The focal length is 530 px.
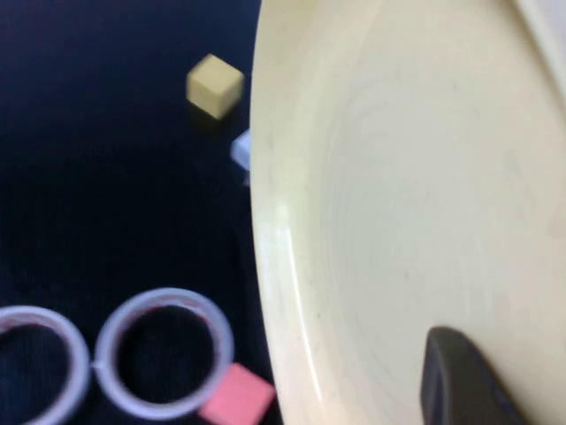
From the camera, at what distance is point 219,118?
0.510 m

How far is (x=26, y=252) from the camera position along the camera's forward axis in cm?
42.4

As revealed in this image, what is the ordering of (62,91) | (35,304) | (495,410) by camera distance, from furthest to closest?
(62,91) → (35,304) → (495,410)

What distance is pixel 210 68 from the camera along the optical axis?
0.494 m

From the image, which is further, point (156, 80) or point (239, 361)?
point (156, 80)

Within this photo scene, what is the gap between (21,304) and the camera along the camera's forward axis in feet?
1.333

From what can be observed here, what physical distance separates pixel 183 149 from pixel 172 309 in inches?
5.95

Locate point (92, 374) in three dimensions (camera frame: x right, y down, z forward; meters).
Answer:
(-0.136, 0.108, 0.390)

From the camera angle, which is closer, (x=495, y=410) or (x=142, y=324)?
(x=495, y=410)

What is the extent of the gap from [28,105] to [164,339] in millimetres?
245

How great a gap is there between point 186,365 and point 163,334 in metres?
0.030

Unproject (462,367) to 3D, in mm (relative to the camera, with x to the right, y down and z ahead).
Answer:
(32, 25, 96)

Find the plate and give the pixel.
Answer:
(407, 204)

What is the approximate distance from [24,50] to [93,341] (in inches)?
11.28

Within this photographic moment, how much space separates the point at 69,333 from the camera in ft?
1.294

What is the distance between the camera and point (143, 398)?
1.280 feet

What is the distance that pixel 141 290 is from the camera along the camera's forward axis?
16.76 inches

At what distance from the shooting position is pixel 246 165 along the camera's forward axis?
0.486 meters
